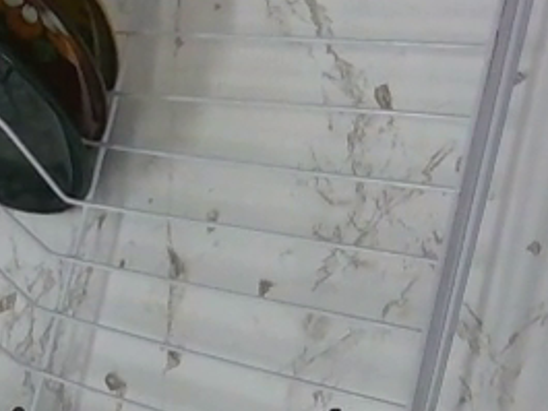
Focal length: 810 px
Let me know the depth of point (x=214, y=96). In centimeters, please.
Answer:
42.1 centimeters
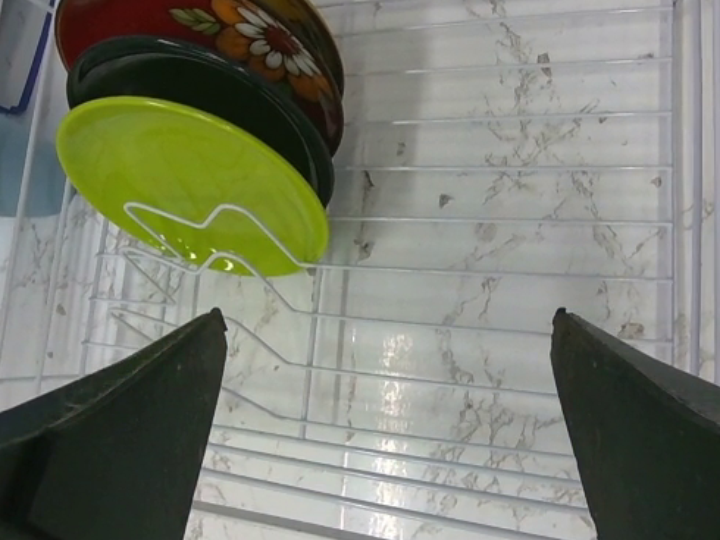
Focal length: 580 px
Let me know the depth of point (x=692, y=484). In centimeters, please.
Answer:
7.8 centimeters
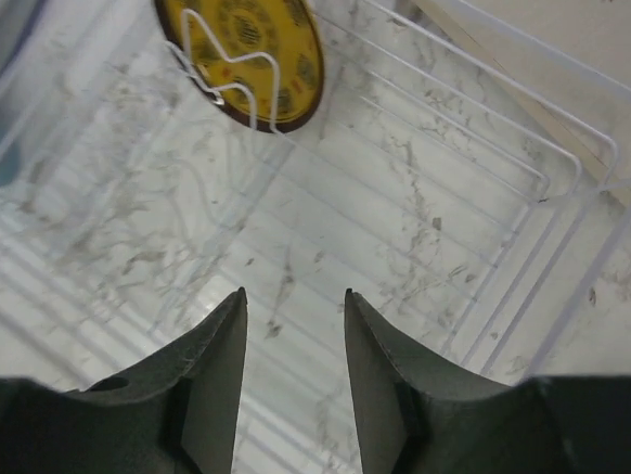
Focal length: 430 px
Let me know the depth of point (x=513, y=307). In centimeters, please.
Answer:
33.4 centimeters
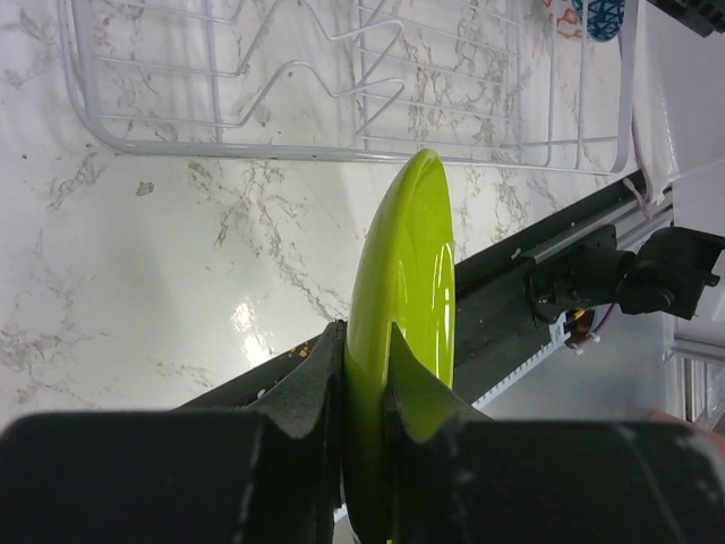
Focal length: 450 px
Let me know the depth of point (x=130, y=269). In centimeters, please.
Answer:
26.6 centimeters
